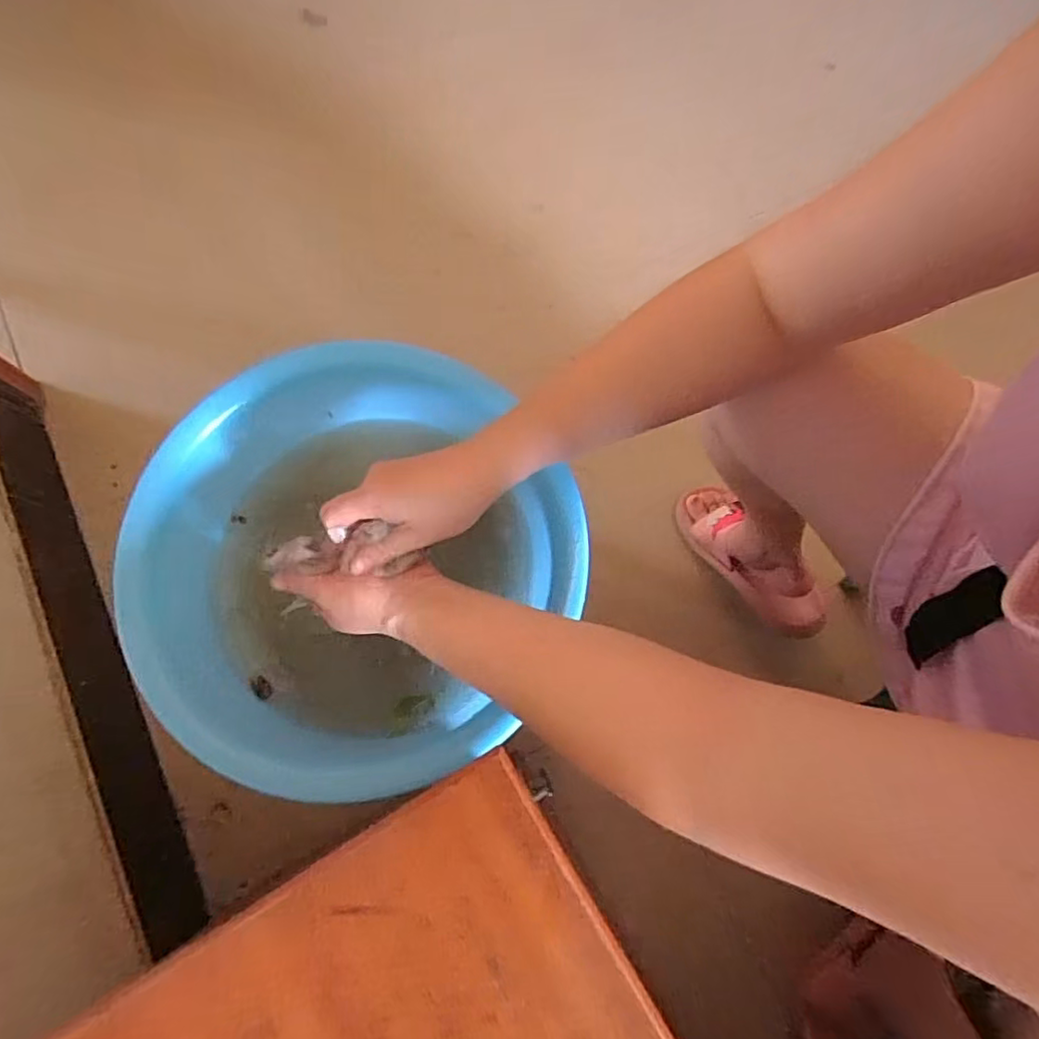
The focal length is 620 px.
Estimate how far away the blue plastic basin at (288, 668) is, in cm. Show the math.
Edges: (114, 572), (591, 572)
Actual size ≈ 40.6 cm
Apparent size = 591 − 114 = 477 px
Distance from the camera = focal length × actual size ÷ apparent size = 620 × 40.6 ÷ 477 = 52.8 cm
